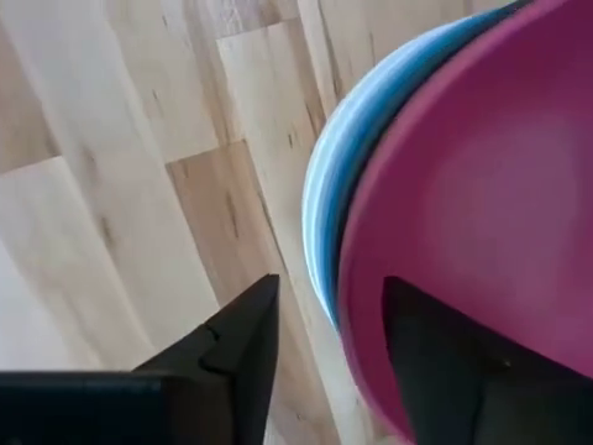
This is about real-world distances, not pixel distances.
- distance between point (229, 249) and point (313, 21): 124 millimeters
- depth at point (313, 21): 198 millimeters
- point (281, 106) depth from viewpoint: 206 millimeters
- Euclidean distance point (21, 328) to point (58, 42): 144 millimeters
- point (1, 71) observed depth: 178 millimeters
